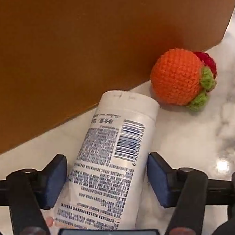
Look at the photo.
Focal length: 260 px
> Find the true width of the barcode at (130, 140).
1.2 cm
